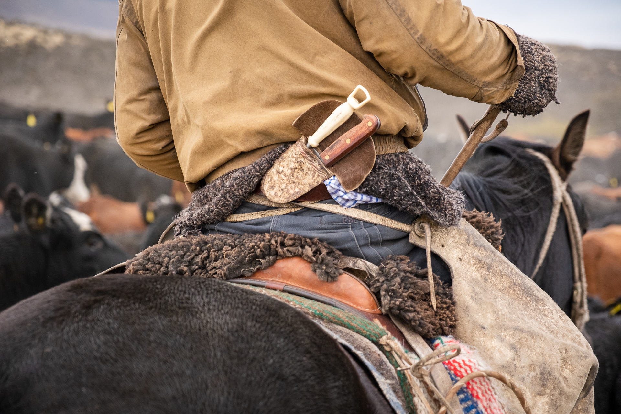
Q1. So how far away from us is the sheepskin saddle pad in this picture?
1: 0.97 m
2: 0.09 m
3: 0.45 m
4: 0.21 m
A1. 1

Q2. Find the distance between the white bottle opener and the camera.
1: 1.65 m
2: 0.98 m
A2. 2

Q3. How long would a straight line from the knife with wooden handle @ (350, 139) to the white bottle opener @ (338, 117) be?
1: 0.22 m
2: 0.07 m
3: 0.04 m
4: 0.13 m
A3. 3

Q4. Find the depth of the knife with wooden handle.
1: 0.09 m
2: 0.21 m
3: 0.98 m
4: 0.45 m
A4. 3

